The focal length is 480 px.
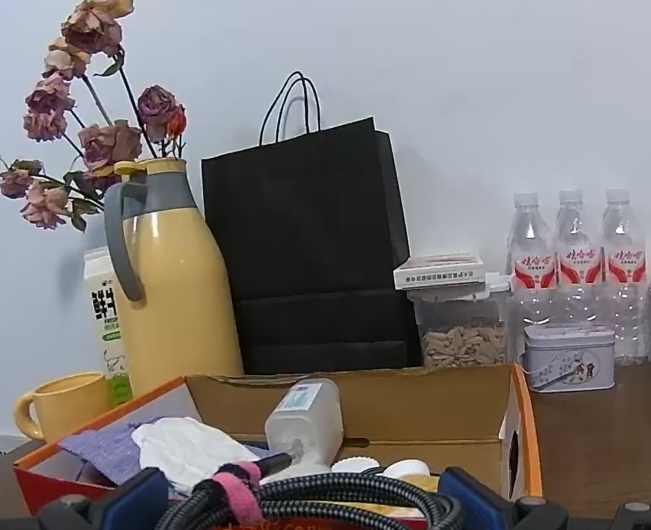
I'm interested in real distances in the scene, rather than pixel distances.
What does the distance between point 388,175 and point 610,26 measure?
41.2cm

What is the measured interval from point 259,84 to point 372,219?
319 millimetres

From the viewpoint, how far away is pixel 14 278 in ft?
3.055

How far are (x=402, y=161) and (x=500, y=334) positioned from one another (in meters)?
0.279

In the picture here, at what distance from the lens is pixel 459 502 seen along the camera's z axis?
4.32 inches

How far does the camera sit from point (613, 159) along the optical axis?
56.0 cm

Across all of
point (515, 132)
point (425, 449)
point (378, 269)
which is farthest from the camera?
point (515, 132)

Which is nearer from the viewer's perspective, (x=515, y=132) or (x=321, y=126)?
(x=515, y=132)

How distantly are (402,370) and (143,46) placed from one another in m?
0.735

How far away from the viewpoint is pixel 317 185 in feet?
1.906

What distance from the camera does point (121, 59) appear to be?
1.610 ft

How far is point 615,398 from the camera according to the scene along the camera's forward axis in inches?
16.81

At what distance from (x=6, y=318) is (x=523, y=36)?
3.847 ft

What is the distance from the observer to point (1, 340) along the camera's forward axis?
3.185ft

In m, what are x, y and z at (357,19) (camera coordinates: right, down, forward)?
(0.050, -0.372, 0.654)

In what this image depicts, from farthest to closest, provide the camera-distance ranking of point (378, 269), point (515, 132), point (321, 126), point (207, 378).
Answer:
point (321, 126), point (515, 132), point (378, 269), point (207, 378)

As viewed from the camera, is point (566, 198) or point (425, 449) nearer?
point (425, 449)

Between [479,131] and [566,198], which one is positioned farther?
[479,131]

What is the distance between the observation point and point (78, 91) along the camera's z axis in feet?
2.702

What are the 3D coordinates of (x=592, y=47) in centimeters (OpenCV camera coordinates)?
(36.9, -32.4, 55.3)

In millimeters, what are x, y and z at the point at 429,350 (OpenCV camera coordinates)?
(119, 95, 533)

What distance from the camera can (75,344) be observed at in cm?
88.0

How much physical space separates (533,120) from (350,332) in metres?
0.380
